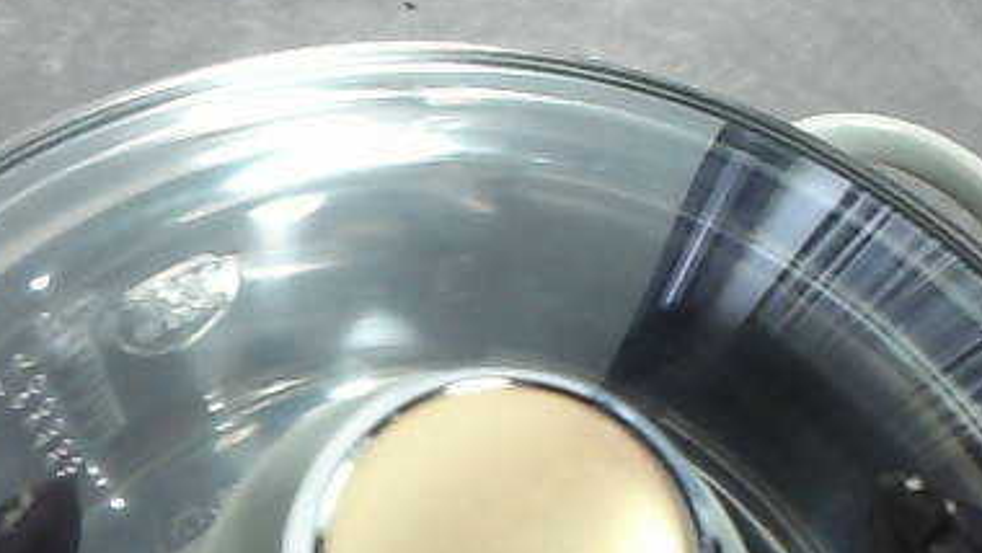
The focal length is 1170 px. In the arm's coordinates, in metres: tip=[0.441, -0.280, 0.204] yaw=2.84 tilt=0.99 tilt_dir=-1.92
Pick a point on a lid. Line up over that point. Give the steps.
Lid: at (249, 244)
Spot straight below the gripper: (477, 509)
Offset right in the picture ~ -0.040 m
Offset up in the picture ~ 0.079 m
Picture right, in the arm's axes = (cos(yaw), sin(yaw)) = (cos(2.84), sin(2.84)) = (-0.955, 0.297)
Picture up, in the arm's axes = (-sin(yaw), cos(yaw)) = (-0.297, -0.955)
Move = offset right * picture right + offset up * picture up = -0.040 * (-0.955, 0.297) + 0.079 * (-0.297, -0.955) = (0.015, -0.087) m
Goal = tip + move = (0.441, -0.280) + (0.015, -0.087) = (0.456, -0.367) m
Distance to move = sqrt(0.015**2 + (-0.087)**2) = 0.088 m
Lined up before the move (within 0.02 m)? 0.088 >= 0.02, so no
